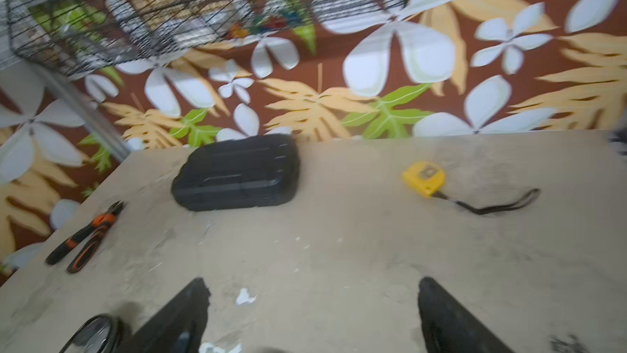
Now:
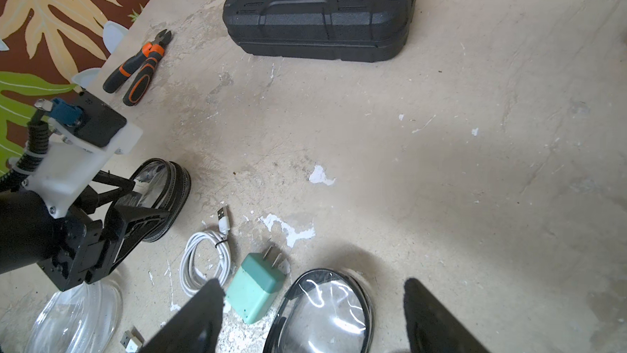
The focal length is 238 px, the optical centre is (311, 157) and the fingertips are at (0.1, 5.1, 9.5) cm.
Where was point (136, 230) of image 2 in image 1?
out of view
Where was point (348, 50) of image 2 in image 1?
[260, 200]
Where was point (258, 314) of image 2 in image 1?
out of view
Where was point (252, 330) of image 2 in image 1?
out of view
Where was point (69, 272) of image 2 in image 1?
out of view
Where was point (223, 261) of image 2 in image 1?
out of view
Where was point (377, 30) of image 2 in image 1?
[273, 188]
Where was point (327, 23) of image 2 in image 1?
[242, 188]
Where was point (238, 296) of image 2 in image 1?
out of view
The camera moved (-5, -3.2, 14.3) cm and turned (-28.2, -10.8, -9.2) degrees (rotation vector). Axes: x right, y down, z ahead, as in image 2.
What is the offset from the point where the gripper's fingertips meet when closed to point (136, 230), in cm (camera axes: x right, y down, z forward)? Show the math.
Same point in image 1: out of view, so can't triangulate
Estimated depth: about 25.6 cm
Right of the camera: about -18.9 cm
Down from the camera: about 7.3 cm
Offset = (right, down, depth) - fingertips = (-18.9, 7.3, 25.6) - (0.1, 5.1, 9.5) = (-19.0, 2.2, 16.1) cm
Between the fingers? no
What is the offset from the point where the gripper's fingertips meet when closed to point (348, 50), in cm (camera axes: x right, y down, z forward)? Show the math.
Same point in image 1: (260, 200)
Lens distortion: small
Corrected for the turn = (260, 200) rotated by (28.2, 10.8, 9.2) degrees = (309, 75)
Parallax in x = 309 - 348 = -39 px
Pixels from centre = 309 - 311 = -2 px
Depth = (focal length * move right - pixels from centre * move ahead) / parallax = (238 * (-5) - (-2) * 14.3) / (-39) = (-1190 - (-28.6)) / (-39) = -1161.4 / (-39) = 29.8 cm
Right of the camera: about 4.6 cm
Down from the camera: about -12.4 cm
Offset = (right, down, depth) - fingertips = (4.6, -12.4, 29.8) - (0.1, 5.1, 9.5) = (4.5, -17.5, 20.3) cm
Between the fingers? no
